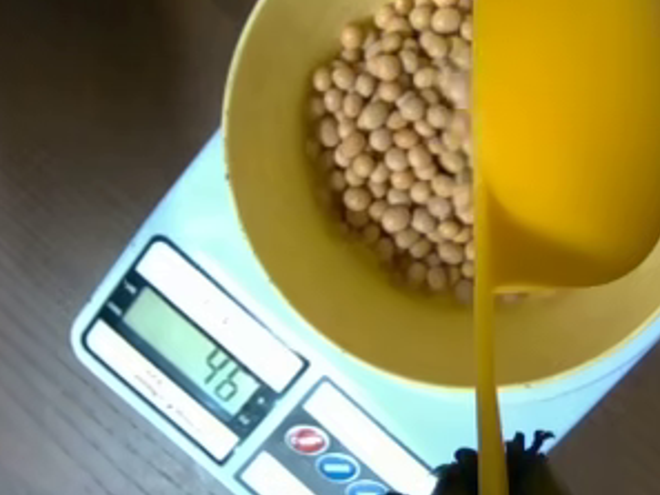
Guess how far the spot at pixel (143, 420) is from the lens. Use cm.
29.2cm.
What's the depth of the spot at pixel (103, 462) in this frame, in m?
0.298m.
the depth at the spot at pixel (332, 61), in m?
0.201m.
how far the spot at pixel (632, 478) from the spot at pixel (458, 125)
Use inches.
5.9in.
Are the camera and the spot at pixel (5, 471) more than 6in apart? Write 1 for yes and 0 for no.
1
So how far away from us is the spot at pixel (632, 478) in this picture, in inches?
9.7in.
